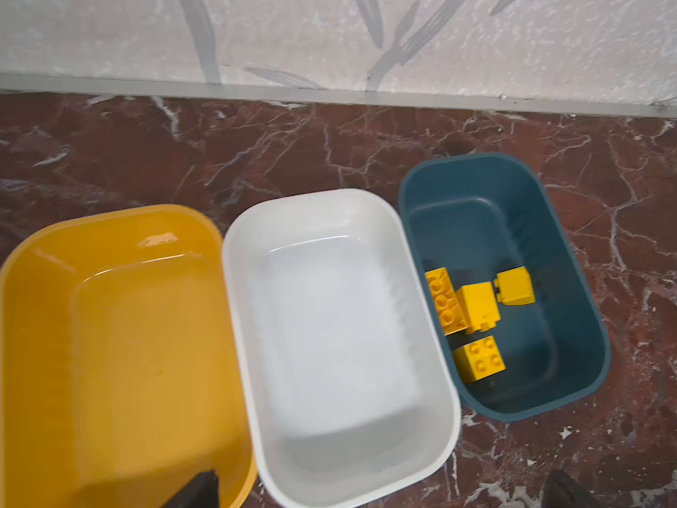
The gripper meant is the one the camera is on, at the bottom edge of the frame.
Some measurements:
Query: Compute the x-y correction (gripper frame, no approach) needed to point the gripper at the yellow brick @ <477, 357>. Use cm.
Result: It's 9.5 cm right and 11.2 cm down.
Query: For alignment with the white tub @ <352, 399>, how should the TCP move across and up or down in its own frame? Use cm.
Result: The alignment correction needed for the white tub @ <352, 399> in the tool frame is 2.3 cm left and 15.1 cm down.
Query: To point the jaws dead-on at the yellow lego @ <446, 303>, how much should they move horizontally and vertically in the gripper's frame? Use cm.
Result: The gripper should go 7.2 cm right and 8.3 cm down.
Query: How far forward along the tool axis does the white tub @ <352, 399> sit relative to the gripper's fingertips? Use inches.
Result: About 7.8 in along the axis.
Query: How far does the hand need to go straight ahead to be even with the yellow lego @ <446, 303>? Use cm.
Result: I'd say 25.5 cm.
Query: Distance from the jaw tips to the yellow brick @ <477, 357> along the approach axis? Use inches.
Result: 8.1 in from the fingertips.
